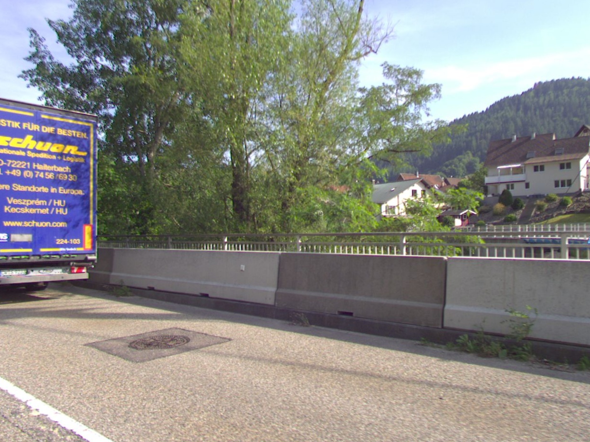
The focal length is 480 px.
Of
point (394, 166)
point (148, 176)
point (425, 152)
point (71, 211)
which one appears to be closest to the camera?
point (71, 211)

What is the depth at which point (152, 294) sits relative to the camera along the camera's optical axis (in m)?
10.6

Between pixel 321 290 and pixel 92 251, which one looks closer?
pixel 321 290

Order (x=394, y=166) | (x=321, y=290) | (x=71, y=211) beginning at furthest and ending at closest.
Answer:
(x=394, y=166), (x=71, y=211), (x=321, y=290)

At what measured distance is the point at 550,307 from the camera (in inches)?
210

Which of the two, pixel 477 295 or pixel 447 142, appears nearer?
pixel 477 295

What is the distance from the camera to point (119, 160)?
33.4ft

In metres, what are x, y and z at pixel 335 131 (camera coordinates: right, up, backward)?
(1.11, 2.37, -12.99)

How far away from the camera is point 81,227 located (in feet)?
31.3

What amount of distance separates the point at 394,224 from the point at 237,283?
332cm

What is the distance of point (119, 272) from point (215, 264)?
12.3ft

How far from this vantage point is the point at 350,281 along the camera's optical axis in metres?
7.13

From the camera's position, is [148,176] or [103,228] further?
[148,176]

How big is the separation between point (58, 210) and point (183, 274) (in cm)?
267

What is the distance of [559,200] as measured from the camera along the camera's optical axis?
75.4 metres

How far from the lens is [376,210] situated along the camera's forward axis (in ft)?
33.3

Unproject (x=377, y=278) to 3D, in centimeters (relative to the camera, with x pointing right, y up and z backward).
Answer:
(120, -81, -685)

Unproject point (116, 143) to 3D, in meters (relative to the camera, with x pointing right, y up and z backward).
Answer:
(-3.79, 1.61, -10.22)

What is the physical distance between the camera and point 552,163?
7911 centimetres

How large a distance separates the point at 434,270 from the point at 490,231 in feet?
4.62

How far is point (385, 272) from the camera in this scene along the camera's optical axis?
6.78 m

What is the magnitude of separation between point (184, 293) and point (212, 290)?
877 millimetres

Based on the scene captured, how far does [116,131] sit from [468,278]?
7.77 m
